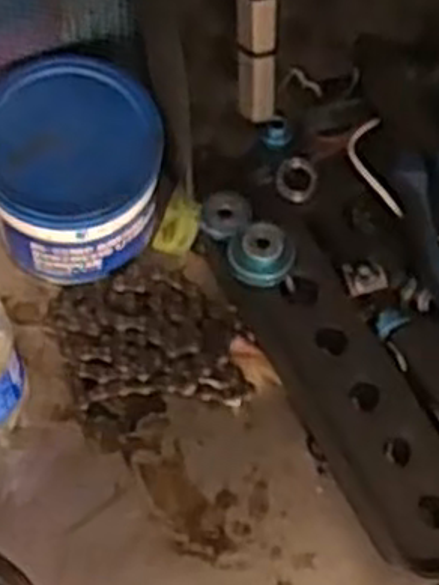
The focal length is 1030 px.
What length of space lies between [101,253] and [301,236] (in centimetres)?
11.7

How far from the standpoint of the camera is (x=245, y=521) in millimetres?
575

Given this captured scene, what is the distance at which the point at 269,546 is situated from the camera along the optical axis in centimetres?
56.9

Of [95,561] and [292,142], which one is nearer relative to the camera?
[95,561]

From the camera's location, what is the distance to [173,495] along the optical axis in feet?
1.905

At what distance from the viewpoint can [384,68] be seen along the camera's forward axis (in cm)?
61.8

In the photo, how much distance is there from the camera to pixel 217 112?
594 millimetres

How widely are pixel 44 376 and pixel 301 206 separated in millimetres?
183

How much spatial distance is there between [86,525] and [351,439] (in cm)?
15.6

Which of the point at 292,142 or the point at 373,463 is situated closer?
the point at 373,463

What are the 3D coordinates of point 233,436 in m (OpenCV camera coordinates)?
(0.008, 0.084, 0.599)

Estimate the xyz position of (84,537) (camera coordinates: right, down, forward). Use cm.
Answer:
(-7.6, 13.9, 57.0)

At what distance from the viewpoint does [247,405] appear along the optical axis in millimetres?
604

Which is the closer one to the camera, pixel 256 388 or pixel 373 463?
pixel 373 463

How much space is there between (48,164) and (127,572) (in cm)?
22.9

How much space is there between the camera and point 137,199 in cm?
57.4

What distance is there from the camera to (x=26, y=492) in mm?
583

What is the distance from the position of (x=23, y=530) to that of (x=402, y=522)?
21.1 centimetres

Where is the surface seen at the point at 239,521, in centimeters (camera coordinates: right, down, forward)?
(1.2, 12.9, 57.5)

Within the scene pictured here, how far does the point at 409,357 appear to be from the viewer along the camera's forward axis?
0.585m

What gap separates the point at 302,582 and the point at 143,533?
0.093m
